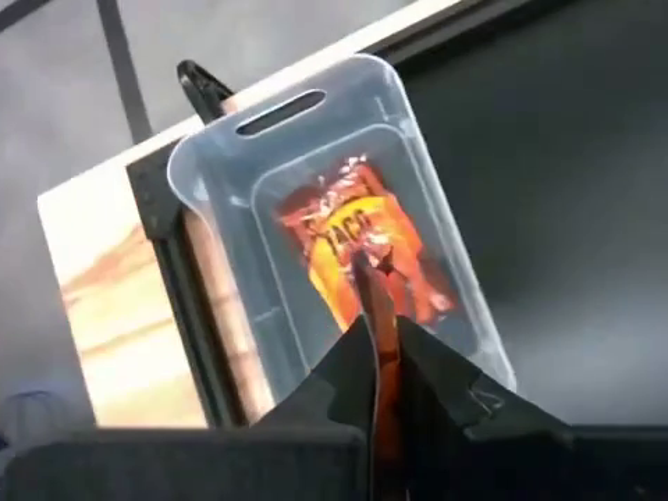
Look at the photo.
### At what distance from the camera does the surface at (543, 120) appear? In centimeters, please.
28 cm

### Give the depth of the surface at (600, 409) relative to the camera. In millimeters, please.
266 mm

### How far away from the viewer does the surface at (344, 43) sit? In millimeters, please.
312 mm

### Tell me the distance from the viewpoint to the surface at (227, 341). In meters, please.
0.33 m

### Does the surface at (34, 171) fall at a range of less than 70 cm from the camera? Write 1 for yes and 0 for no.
0

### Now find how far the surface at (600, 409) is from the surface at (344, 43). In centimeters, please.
29 cm

